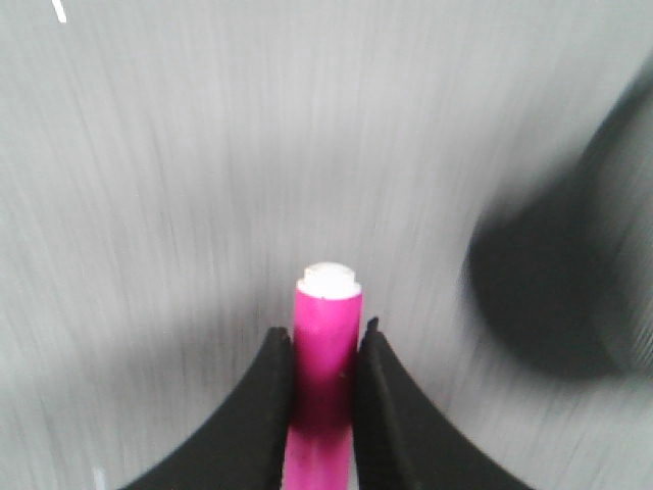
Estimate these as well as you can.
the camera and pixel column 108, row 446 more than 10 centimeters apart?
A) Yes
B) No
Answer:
A)
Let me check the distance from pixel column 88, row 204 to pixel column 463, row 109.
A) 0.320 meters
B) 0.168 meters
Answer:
B)
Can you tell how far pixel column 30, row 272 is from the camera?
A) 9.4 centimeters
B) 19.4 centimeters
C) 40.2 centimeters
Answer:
B)
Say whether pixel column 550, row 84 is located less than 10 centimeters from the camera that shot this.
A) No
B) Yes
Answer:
A)
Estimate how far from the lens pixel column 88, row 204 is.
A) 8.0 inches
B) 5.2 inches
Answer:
A)
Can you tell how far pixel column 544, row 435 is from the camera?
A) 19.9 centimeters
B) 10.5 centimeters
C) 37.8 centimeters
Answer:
A)
